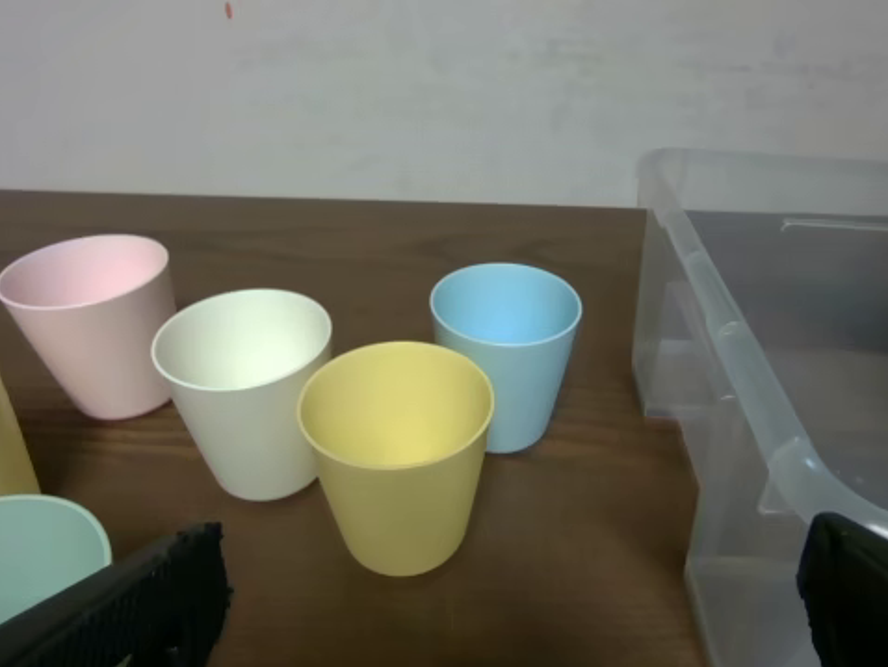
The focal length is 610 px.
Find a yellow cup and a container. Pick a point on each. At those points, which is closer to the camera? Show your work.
Yellow cup: at (396, 402), depth ≈ 27.9 cm
Container: at (846, 389), depth ≈ 38.7 cm
Compare the depths: 27.9 < 38.7
Closer: yellow cup
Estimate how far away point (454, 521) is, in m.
0.26
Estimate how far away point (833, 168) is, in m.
0.34
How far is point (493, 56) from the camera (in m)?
0.53
